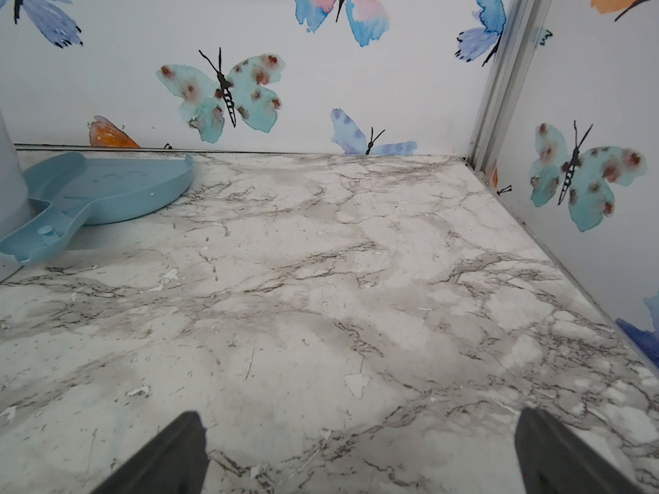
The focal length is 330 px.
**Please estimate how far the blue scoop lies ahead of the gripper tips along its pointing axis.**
25.1 centimetres

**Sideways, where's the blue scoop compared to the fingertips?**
left 27.1 centimetres

